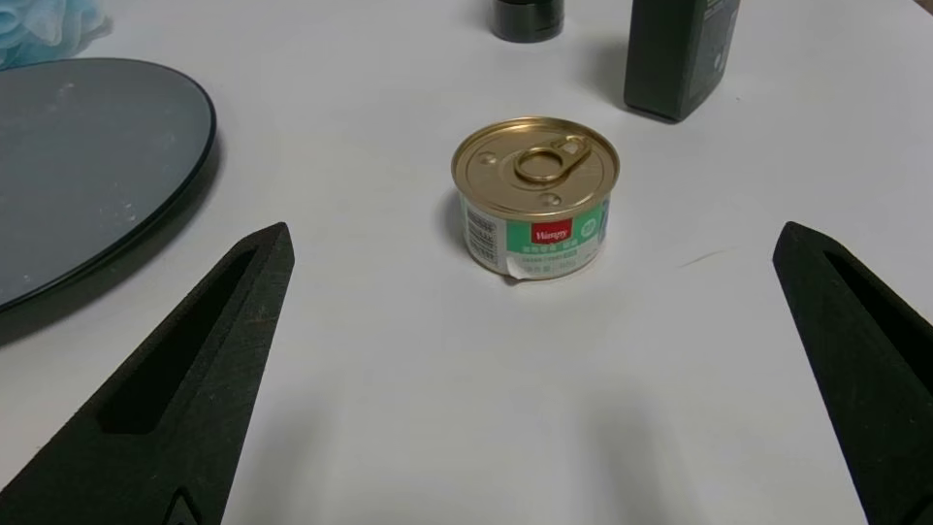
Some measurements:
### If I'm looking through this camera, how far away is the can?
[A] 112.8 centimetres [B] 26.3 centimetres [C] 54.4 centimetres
B

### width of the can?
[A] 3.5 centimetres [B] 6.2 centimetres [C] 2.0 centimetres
B

